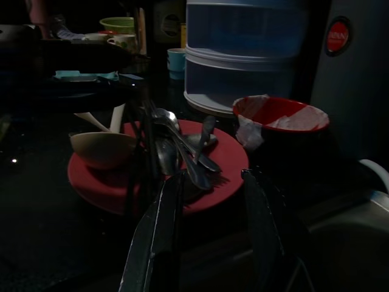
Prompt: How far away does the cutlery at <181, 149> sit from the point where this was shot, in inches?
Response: About 13.0 inches.

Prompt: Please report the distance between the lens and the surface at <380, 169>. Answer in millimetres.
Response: About 324 millimetres.

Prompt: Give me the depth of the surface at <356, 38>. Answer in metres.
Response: About 0.308 metres.

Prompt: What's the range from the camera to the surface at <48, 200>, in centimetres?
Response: About 26.1 centimetres.

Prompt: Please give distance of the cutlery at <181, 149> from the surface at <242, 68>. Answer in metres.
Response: About 0.208 metres.

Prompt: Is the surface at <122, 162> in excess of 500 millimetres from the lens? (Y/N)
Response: N.

